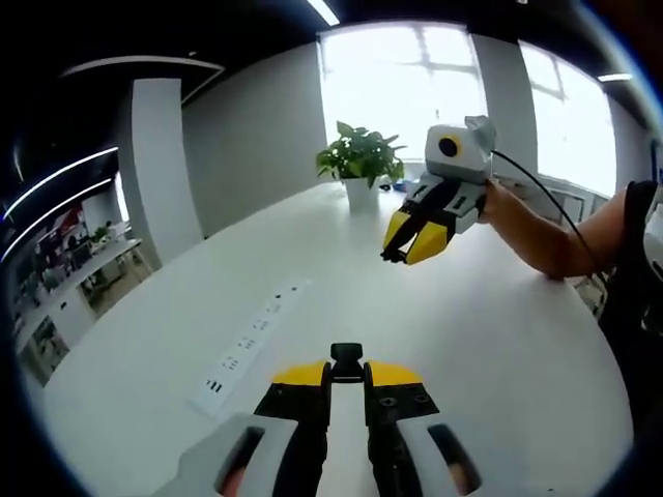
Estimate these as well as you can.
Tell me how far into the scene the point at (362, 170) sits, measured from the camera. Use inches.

About 29.6 inches.

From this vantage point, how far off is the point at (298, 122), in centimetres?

About 205.8 centimetres.

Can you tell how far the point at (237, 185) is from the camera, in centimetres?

About 253.6 centimetres.

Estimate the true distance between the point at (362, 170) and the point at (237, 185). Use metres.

About 2.380 metres.

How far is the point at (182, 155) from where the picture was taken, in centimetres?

About 166.2 centimetres.

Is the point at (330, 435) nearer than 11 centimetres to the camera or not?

Nope.

